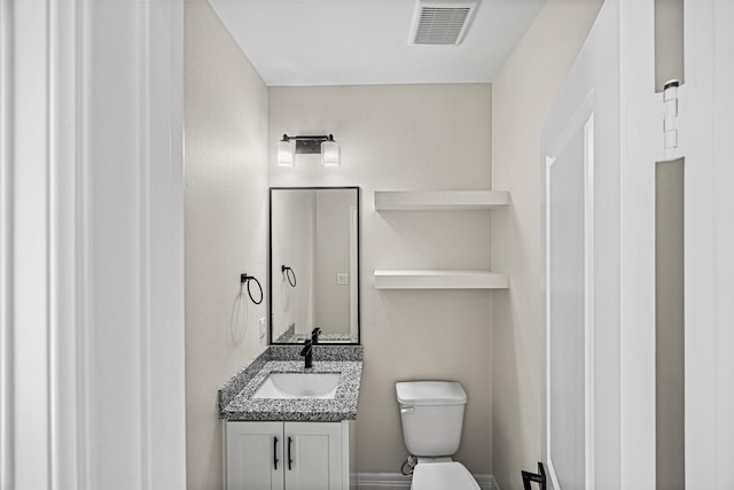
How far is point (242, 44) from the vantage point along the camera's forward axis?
241 centimetres

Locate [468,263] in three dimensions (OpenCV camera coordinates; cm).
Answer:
(63, 11, 308)

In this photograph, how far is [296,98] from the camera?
3.04m

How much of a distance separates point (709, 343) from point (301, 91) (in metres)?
2.87

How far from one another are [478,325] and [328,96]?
1677 mm

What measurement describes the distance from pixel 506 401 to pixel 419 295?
78 centimetres

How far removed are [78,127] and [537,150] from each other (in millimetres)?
1961

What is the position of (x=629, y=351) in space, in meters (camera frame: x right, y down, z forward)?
(0.29, 0.12, 0.55)

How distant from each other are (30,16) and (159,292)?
30cm

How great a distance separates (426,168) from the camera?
3.06 m

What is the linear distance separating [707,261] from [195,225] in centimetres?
169

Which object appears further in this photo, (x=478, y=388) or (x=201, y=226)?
(x=478, y=388)

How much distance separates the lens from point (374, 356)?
3.08 meters

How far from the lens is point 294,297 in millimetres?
3082

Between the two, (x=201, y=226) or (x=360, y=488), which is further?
(x=360, y=488)

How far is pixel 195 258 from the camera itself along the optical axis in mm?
1849

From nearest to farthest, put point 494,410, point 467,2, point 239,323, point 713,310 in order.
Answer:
point 713,310
point 467,2
point 239,323
point 494,410

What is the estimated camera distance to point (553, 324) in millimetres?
1021

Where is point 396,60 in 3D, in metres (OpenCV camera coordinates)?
(0.16, -0.98, 2.65)

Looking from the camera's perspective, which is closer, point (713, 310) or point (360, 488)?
point (713, 310)

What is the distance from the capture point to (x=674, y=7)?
0.51 metres

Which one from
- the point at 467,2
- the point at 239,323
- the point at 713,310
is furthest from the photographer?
the point at 239,323

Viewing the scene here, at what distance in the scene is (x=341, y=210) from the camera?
3074mm
